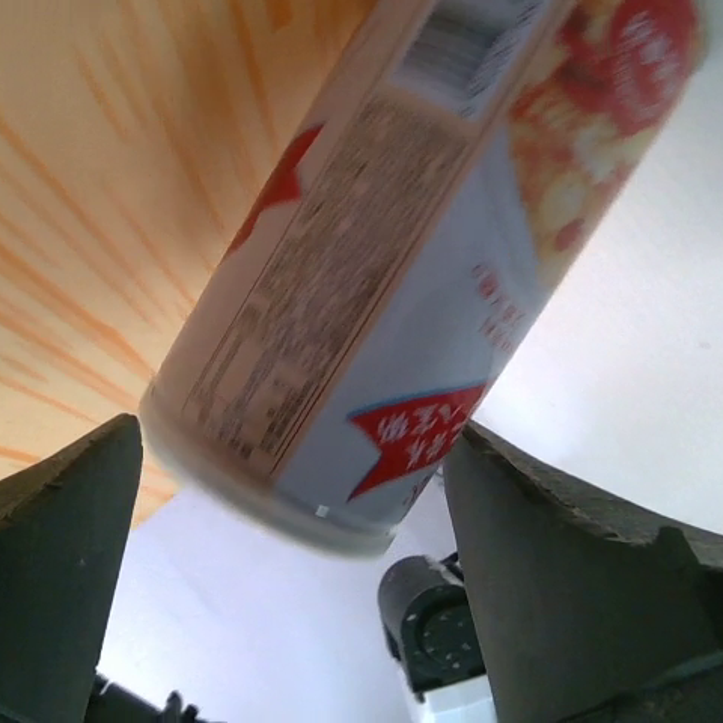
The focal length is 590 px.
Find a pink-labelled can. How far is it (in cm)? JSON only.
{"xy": [472, 134], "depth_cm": 9.4}
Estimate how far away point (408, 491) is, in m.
0.112
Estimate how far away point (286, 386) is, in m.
0.102
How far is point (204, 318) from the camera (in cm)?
11.3
